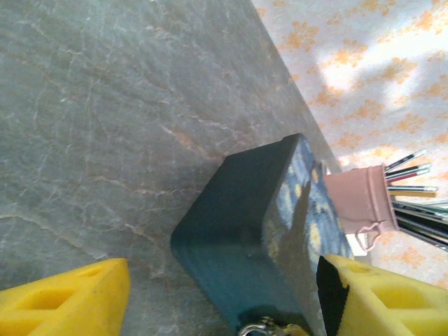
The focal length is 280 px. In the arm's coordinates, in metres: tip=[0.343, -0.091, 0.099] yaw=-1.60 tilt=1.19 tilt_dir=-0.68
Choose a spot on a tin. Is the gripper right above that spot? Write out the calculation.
Tin: at (245, 238)
Where the gripper would land: (85, 273)
Error right in the image: about 0.049 m
Error up in the image: about 0.017 m
Image right, in the arm's axes = (cos(yaw), sin(yaw)) = (cos(-1.60), sin(-1.60)) = (-0.029, -1.000)
Image up, in the arm's axes = (-sin(yaw), cos(yaw)) = (1.000, -0.029)
Move = error right * image right + error up * image up = 0.049 * (-0.029, -1.000) + 0.017 * (1.000, -0.029) = (0.016, -0.049) m
New position = tip + move = (0.343, -0.091) + (0.016, -0.049) = (0.359, -0.140) m
Length of the move = sqrt(0.016^2 + (-0.049)^2) = 0.052 m
Lined up (within 0.02 m)? 0.052 >= 0.02, so no
